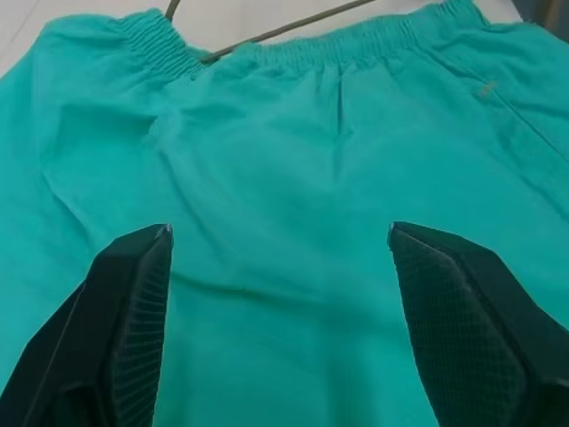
distance from the spot at pixel 69,180 to the gathered waistband at 157,29 (millimetres)? Digits only.
Answer: 119
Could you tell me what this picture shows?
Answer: Two dark gripper fingers reach in over a teal garment with a gathered elastic waistband, which is spread out in front of a pale surface.
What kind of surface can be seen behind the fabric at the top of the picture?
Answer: A plain, pale, whitish surface shows behind the fabric.
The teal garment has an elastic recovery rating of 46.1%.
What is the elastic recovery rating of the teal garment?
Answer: 46.1%
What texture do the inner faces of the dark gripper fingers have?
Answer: Fine ridges
